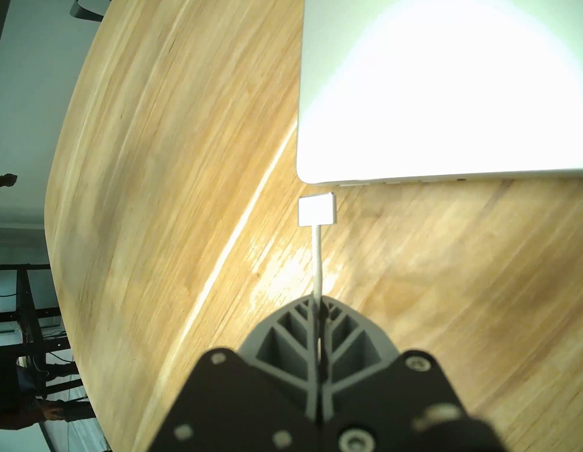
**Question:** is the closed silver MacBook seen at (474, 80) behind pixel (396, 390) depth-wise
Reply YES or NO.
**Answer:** YES

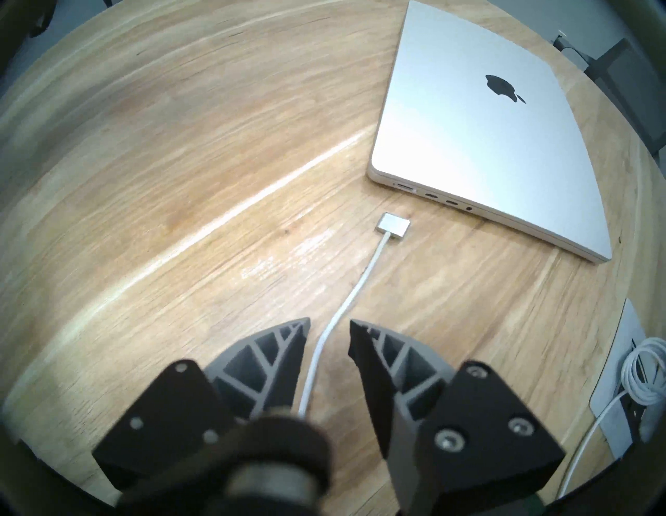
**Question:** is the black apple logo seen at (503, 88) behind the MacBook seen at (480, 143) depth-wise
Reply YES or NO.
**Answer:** YES

